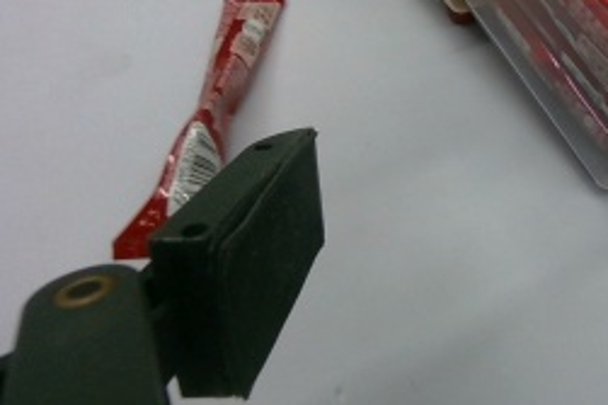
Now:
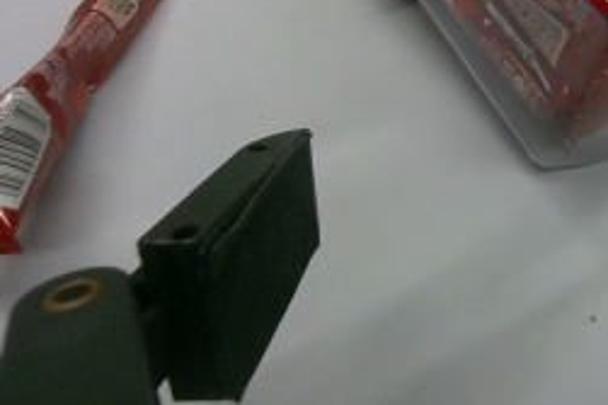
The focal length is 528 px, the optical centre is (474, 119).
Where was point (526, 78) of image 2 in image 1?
[595, 118]
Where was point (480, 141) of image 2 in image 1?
[550, 167]
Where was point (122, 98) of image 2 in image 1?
[253, 126]
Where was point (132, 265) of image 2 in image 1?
hidden
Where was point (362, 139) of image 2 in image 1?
[452, 164]
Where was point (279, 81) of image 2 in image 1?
[379, 112]
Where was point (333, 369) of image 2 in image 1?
[449, 351]
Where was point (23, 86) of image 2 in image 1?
[199, 120]
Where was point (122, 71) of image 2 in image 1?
[250, 102]
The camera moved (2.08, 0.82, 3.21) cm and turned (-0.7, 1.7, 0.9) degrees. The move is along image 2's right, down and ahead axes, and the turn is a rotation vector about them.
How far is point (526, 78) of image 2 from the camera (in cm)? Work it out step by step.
In image 1: (595, 118)
Lens distortion: small
Corrected for the turn = (595, 118) rotated by (0.7, -1.7, -0.9) degrees = (579, 110)
Parallax in x = 579 - 526 = 53 px
Pixels from centre = 579 - 474 = 105 px
Depth = (focal length * move right - pixels from centre * move ahead) / parallax = (528 * 2.08 - 105 * 3.21) / 53 = (1098.24 - 337.05) / 53 = 761.19 / 53 = 14.4 cm
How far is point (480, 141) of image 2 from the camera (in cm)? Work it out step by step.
In image 1: (550, 167)
Lens distortion: small
Corrected for the turn = (550, 167) rotated by (0.7, -1.7, -0.9) degrees = (535, 159)
Parallax in x = 535 - 480 = 55 px
Pixels from centre = 535 - 474 = 61 px
Depth = (focal length * move right - pixels from centre * move ahead) / parallax = (528 * 2.08 - 61 * 3.21) / 55 = (1098.24 - 195.81) / 55 = 902.43 / 55 = 16.4 cm
